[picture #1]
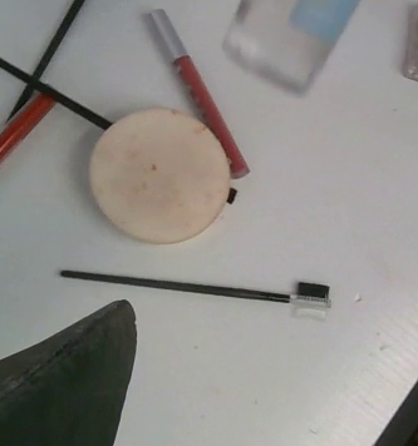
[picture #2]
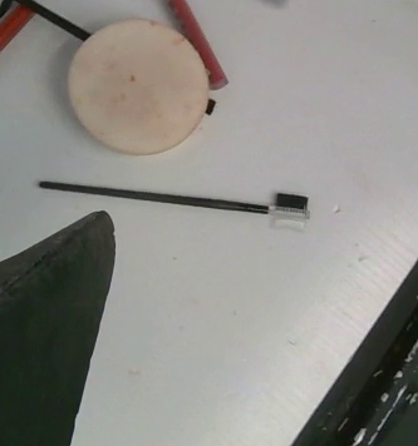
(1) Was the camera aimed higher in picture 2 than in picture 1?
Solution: no
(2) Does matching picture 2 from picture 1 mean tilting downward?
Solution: yes
